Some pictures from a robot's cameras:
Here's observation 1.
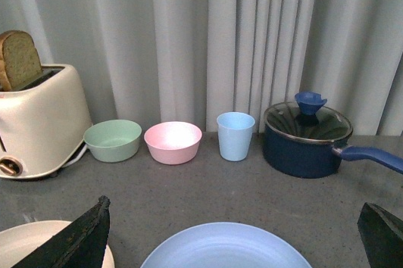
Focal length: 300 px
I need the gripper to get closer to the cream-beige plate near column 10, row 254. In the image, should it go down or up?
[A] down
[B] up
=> [A] down
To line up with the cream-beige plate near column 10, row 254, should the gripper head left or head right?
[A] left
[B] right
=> [A] left
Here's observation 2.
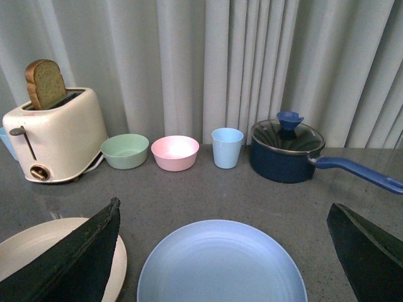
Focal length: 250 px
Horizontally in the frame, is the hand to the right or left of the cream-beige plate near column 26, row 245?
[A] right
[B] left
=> [A] right
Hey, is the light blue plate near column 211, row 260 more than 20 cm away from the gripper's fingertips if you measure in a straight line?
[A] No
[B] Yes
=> [B] Yes
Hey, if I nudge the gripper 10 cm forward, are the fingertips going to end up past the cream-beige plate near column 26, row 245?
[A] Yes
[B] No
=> [B] No
